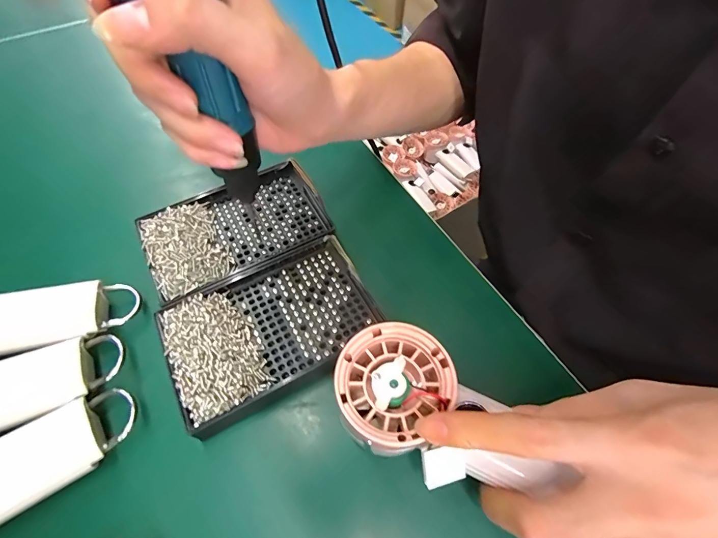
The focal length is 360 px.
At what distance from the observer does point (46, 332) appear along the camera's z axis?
0.239 metres

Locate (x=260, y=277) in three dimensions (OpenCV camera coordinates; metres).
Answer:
(-0.073, 0.007, 0.268)

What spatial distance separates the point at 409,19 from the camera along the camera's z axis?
1.764m

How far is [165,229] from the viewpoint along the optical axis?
27.8cm

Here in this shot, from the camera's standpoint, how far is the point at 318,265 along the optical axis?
27.5 cm

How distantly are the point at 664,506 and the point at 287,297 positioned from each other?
0.219m

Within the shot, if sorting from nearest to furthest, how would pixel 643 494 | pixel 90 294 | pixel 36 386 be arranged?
pixel 643 494
pixel 36 386
pixel 90 294

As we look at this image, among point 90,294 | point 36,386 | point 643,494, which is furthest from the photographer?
point 90,294

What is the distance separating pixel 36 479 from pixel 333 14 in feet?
8.433

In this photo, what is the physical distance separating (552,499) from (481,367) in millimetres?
115

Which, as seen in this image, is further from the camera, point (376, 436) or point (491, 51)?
point (491, 51)

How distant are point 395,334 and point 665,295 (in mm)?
191

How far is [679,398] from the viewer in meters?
0.163

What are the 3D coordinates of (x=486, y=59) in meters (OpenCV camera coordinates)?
(0.095, -0.156, 0.270)

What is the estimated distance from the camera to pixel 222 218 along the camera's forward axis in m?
0.297

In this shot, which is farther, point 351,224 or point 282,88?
point 351,224

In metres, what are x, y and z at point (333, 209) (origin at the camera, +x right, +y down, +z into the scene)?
(-0.024, -0.058, 0.350)

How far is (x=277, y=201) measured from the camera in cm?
30.6

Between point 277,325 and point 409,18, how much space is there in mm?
1992

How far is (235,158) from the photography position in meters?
0.190

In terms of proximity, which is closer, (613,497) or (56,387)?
(613,497)

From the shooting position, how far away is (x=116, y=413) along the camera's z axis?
0.774 feet

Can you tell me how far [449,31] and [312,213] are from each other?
18.6 centimetres
